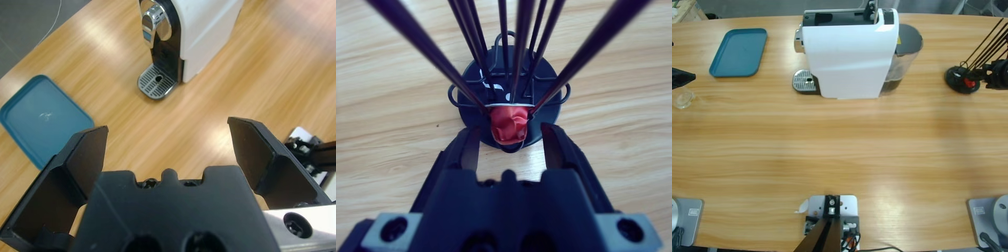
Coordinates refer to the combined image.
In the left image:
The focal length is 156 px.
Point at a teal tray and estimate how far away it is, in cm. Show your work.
Pixel: (40, 121)
Edges: (15, 141), (68, 97)
Apparent size = √((68 - 15)² + (141 - 97)²) = 69 px
True size ≈ 17.3 cm
Depth = focal length × true size / apparent size = 156 × 17.3 / 69 = 39.1 cm
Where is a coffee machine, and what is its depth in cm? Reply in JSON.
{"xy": [184, 37], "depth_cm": 25.3}
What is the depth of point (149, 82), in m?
0.384
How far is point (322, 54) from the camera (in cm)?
41.5
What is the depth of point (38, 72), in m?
0.429
